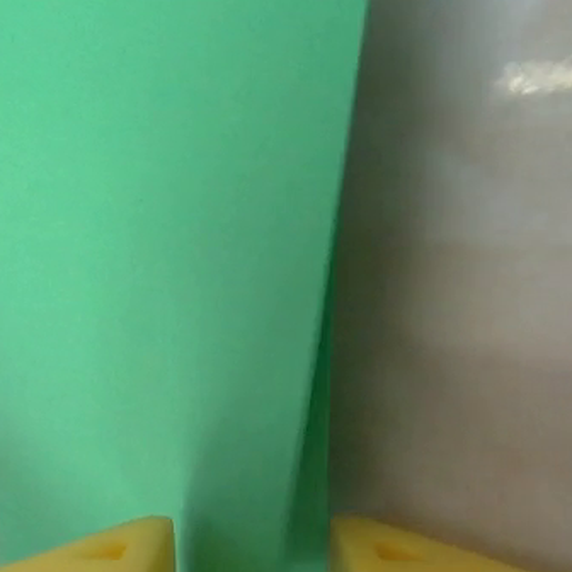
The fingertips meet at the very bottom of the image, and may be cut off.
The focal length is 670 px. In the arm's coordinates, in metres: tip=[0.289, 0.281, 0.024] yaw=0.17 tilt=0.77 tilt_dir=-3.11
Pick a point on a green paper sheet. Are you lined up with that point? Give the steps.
Green paper sheet: at (159, 53)
Going straight down, the gripper lands at: (253, 547)
Offset right in the picture ≈ -0.018 m
Offset up in the picture ≈ 0.065 m
Picture right, in the arm's axes = (cos(yaw), sin(yaw)) = (cos(0.17), sin(0.17)) = (0.986, 0.169)
Picture up, in the arm's axes = (-sin(yaw), cos(yaw)) = (-0.169, 0.986)
Move = offset right × picture right + offset up × picture up = -0.018 × (0.986, 0.169) + 0.065 × (-0.169, 0.986) = (-0.029, 0.061) m
Goal = tip + move = (0.289, 0.281) + (-0.029, 0.061) = (0.260, 0.342) m
Length of the move = √((-0.029)² + 0.061²) = 0.068 m
Lined up (within 0.02 m)? 0.068 ≥ 0.02, so no
